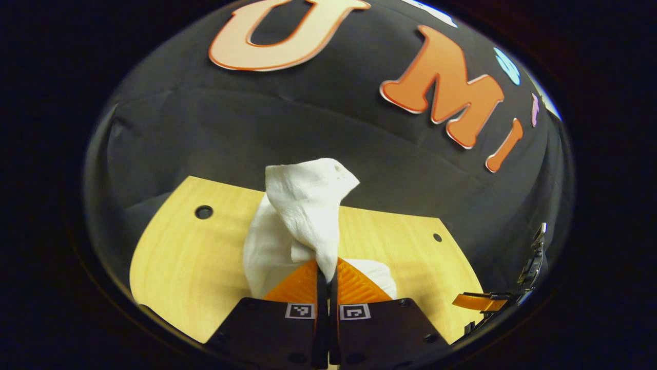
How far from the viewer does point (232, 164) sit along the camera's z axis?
314 millimetres

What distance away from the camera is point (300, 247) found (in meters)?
0.13

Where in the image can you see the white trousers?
(303, 215)

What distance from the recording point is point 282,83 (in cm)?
20.7

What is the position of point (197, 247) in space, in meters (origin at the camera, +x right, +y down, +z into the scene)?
(-0.237, 0.125, 0.209)

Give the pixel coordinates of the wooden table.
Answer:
(174, 257)

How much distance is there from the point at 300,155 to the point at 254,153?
95 millimetres

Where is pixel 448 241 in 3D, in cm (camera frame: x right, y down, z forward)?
(42.7, 21.9, 44.1)

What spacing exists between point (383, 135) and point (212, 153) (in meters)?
0.36

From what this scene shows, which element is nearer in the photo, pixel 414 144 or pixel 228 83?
pixel 228 83

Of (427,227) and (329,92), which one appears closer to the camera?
(329,92)

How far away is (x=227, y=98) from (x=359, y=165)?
1.003 feet

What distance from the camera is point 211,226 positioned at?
0.849ft

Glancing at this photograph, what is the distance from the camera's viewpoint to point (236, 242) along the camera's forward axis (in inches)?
10.00

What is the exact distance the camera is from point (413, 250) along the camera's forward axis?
0.37 m

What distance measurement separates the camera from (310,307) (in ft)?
0.21

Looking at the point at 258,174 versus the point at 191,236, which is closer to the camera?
the point at 191,236

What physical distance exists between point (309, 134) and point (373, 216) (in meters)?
0.31

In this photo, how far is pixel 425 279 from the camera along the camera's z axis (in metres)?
0.29
